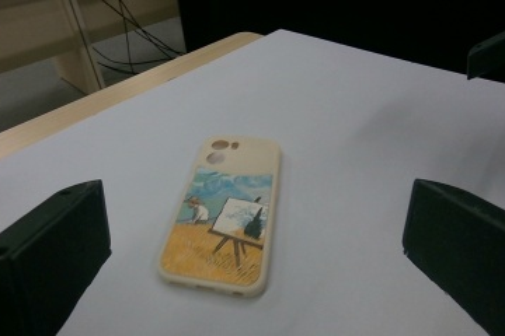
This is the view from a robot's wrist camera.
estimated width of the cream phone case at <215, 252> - 8 cm.
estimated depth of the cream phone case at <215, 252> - 23 cm.
